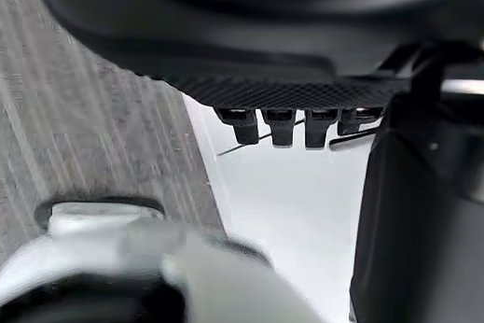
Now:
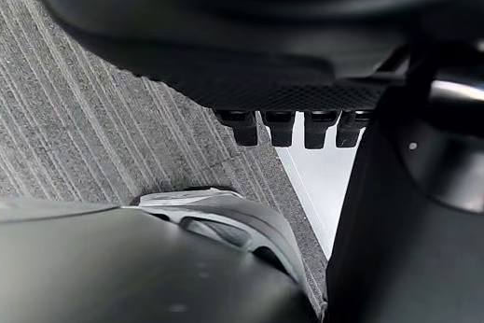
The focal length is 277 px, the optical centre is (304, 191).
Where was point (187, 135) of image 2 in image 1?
[118, 147]
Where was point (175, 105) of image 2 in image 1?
[111, 116]
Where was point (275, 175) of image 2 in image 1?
[203, 198]
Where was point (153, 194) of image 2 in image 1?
[67, 204]
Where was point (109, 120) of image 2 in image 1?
[31, 116]
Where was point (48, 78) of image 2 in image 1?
out of view
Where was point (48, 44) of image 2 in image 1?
out of view
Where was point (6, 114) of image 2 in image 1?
out of view
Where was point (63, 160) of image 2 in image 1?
out of view
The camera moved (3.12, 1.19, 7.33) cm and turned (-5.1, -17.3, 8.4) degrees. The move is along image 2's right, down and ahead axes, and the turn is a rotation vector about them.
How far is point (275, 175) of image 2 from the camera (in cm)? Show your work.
In image 1: (203, 198)
Lens distortion: small
Corrected for the turn = (203, 198) rotated by (5.1, 17.3, -8.4) degrees = (291, 181)
Shift in x = 291 - 275 = 16 px
Pixels from centre = 291 - 304 = -13 px
Depth = (focal length · move right - pixels from centre · move ahead) / shift = (277 · 3.12 - (-13) · 7.33) / 16 = (864.24 - (-95.29)) / 16 = 959.53 / 16 = 60.0 cm
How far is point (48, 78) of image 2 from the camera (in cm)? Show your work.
In image 1: out of view, so can't triangulate
Depth by eye ≈ 48.6 cm
